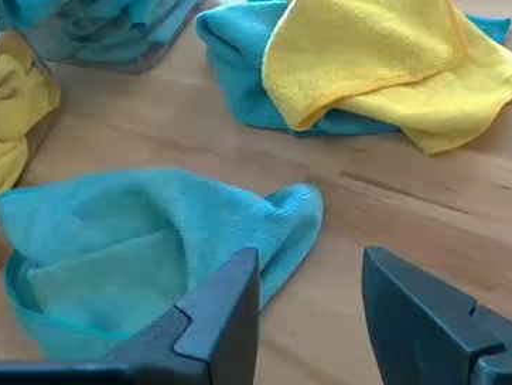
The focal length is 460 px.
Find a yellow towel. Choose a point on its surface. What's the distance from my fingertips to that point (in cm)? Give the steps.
Where the fingertips would meet: pixel (317, 265), depth: about 10.9 cm
Yellow towel: pixel (379, 54), depth: about 31.6 cm
Forward = object depth - fingertip depth = 31.6 - 10.9 = 20.7 cm
Right of the fingertips: about 6.3 cm
Down from the fingertips: about -11.0 cm
Distance = sqrt(forward^2 + right^2 + down^2) = sqrt(20.7^2 + 6.3^2 + (-11.0)^2) = 24.3 cm
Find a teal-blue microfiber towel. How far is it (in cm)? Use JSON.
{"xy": [120, 235], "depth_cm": 32.9}
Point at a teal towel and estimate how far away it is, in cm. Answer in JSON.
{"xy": [234, 26], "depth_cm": 35.6}
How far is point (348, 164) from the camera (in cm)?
33.0
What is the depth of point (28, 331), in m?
0.317
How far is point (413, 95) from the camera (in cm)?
31.0
